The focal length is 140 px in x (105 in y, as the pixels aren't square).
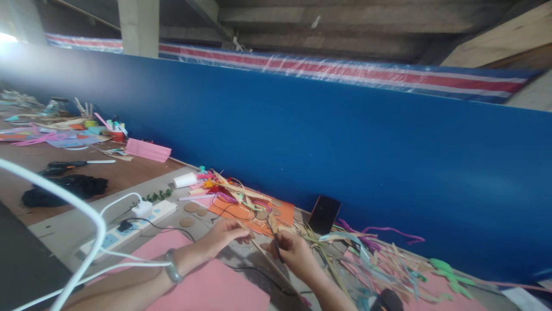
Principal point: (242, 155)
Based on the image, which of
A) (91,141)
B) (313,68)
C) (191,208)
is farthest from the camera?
(313,68)

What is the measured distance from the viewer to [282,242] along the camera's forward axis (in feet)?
1.02

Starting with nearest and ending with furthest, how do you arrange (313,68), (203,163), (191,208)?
1. (191,208)
2. (203,163)
3. (313,68)

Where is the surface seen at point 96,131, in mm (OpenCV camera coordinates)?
(-890, -194, 838)

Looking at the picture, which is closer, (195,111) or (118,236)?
(118,236)

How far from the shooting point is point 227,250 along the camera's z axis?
0.36 m

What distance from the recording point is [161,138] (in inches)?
28.88

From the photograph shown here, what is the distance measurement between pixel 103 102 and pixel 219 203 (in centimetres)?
101.6

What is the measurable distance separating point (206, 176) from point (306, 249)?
48.1cm

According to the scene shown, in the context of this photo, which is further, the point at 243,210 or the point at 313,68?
the point at 313,68

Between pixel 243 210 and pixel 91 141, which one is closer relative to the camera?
pixel 243 210

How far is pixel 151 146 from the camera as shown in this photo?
2.373 ft

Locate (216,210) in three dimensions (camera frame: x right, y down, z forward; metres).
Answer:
(-0.093, 0.254, 0.476)

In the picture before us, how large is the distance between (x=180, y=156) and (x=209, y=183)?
11.61 inches

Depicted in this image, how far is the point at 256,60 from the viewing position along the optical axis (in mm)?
2119

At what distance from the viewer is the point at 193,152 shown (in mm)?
683

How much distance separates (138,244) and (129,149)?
0.63 meters

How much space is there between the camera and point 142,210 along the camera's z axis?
34.7cm

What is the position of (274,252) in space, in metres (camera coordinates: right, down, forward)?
(0.064, 0.262, 0.280)

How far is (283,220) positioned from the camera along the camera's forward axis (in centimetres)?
50.1

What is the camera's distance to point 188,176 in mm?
551

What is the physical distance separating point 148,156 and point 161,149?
0.08 m

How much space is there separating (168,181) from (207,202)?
22.0 centimetres
